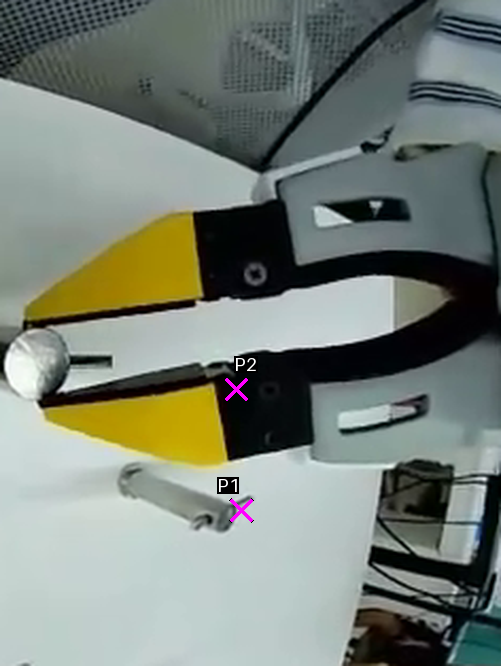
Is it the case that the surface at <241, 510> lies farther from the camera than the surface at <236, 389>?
Yes
